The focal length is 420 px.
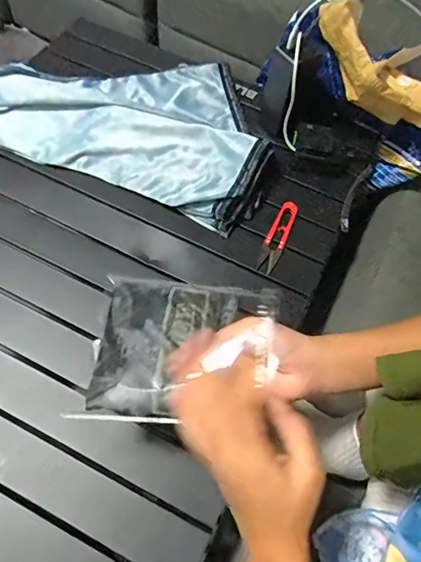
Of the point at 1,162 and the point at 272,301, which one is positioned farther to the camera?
the point at 1,162

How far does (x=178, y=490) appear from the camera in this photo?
433mm

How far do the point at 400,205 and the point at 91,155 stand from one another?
479 mm

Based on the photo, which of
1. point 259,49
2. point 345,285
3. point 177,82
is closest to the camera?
point 345,285

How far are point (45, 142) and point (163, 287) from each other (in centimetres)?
36.4

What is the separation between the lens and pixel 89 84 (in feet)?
2.253

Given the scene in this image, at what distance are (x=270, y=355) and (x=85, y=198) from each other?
382 mm

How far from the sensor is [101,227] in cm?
57.7

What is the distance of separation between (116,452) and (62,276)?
22.7cm

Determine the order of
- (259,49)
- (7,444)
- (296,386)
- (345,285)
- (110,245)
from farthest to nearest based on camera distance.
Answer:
(259,49)
(345,285)
(110,245)
(7,444)
(296,386)

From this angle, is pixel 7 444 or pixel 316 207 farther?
pixel 316 207

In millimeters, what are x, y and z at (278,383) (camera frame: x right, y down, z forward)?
(55, 83, 341)

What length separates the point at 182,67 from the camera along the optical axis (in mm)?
742

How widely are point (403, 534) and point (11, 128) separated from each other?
2.337ft

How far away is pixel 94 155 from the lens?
0.606m

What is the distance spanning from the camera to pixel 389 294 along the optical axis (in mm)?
626

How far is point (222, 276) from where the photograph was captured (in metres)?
0.556

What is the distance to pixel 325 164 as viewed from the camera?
63.3 centimetres

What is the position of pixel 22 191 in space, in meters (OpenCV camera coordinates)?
(-0.266, -0.126, 0.594)

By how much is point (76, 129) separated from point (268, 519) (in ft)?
1.903

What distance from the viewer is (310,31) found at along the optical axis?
0.631 meters

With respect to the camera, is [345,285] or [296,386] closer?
[296,386]

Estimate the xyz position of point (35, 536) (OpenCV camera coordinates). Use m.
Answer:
(-0.168, 0.247, 0.405)
